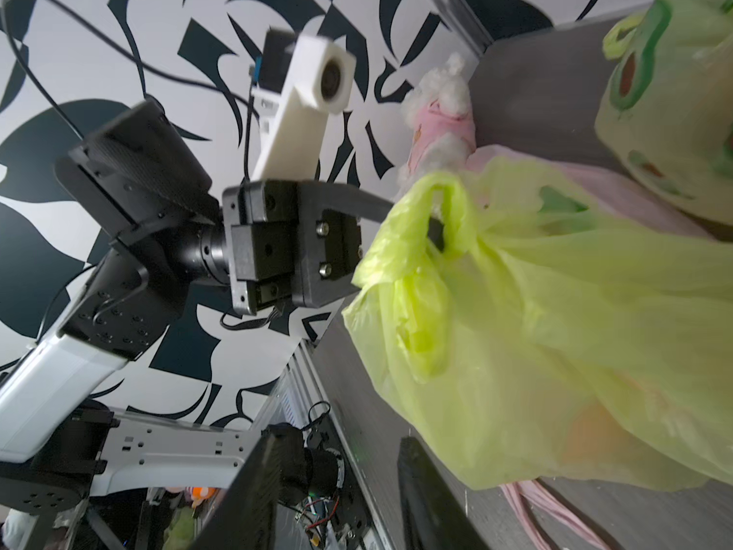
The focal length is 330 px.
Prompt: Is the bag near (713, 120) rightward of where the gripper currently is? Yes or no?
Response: Yes.

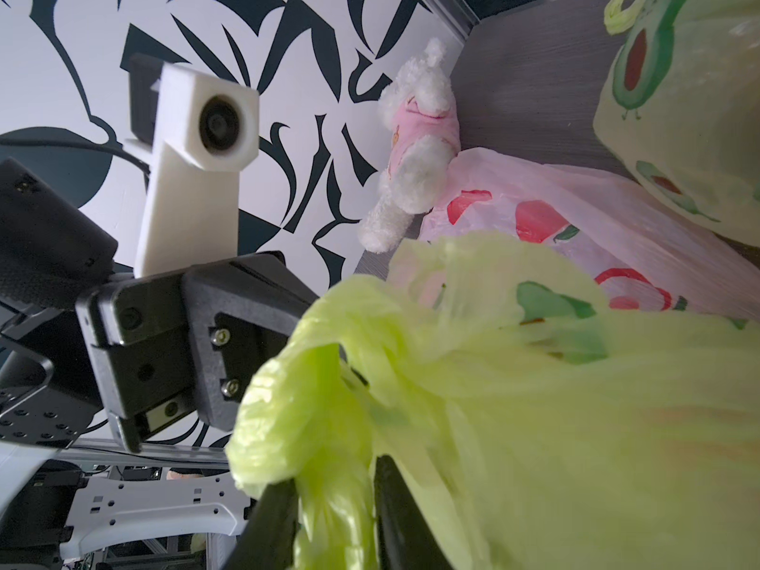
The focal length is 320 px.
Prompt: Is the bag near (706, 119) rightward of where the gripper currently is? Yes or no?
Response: Yes.

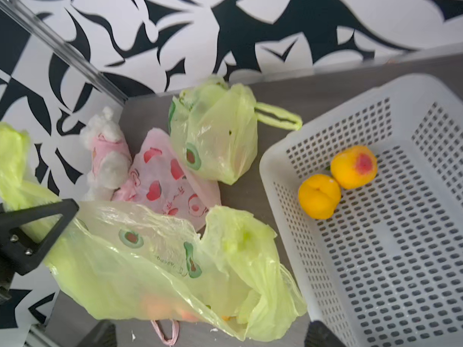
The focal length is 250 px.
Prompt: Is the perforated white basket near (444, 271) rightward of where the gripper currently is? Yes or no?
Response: Yes.

